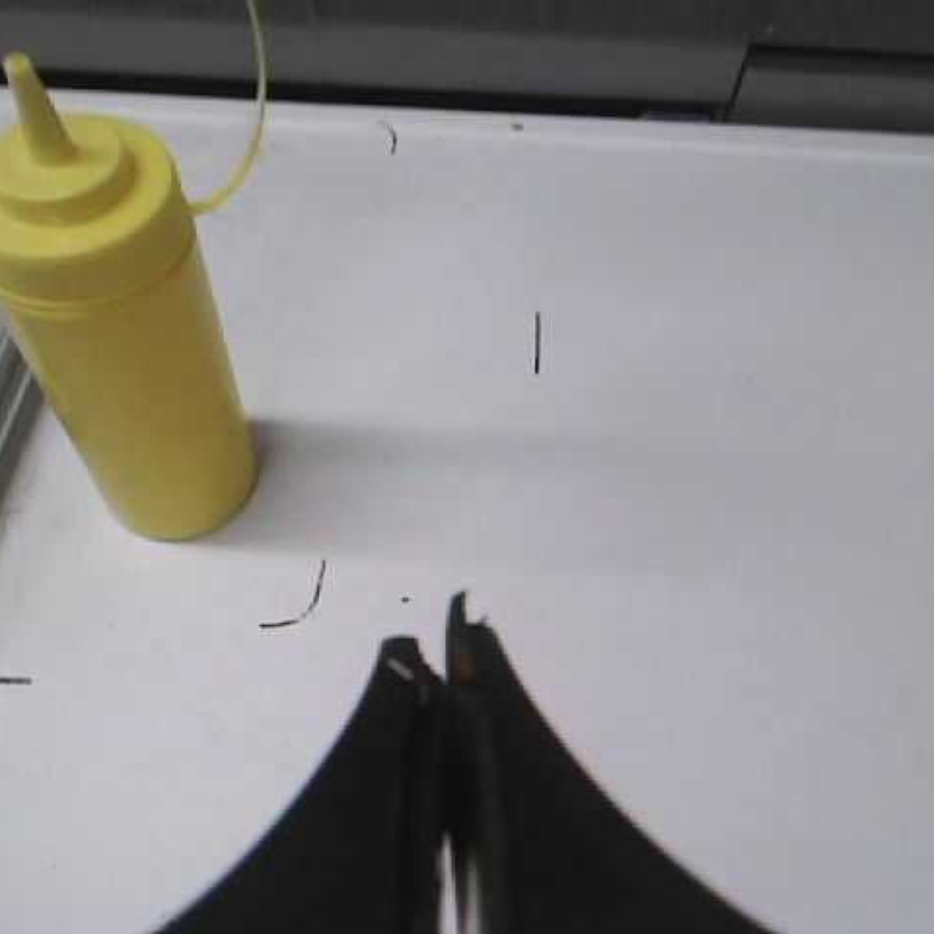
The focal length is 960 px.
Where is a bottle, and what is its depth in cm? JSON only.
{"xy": [72, 215], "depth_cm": 25.6}
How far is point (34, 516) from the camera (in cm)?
39.3
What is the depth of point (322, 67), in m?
0.534
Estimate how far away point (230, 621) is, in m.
0.371
